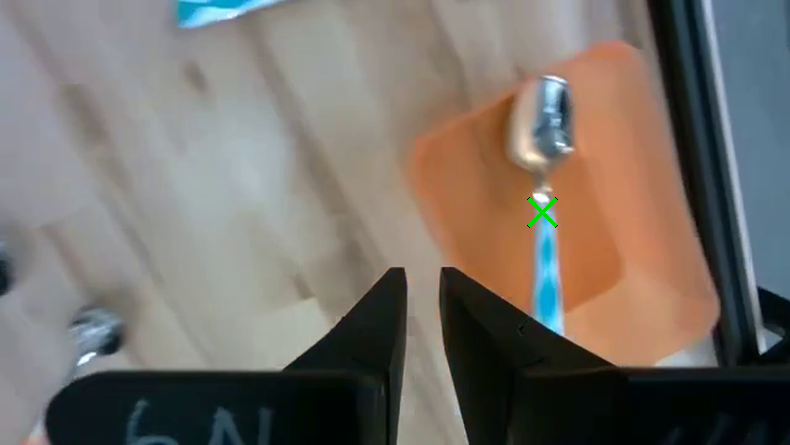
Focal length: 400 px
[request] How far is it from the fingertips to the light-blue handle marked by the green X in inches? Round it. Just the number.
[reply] 6
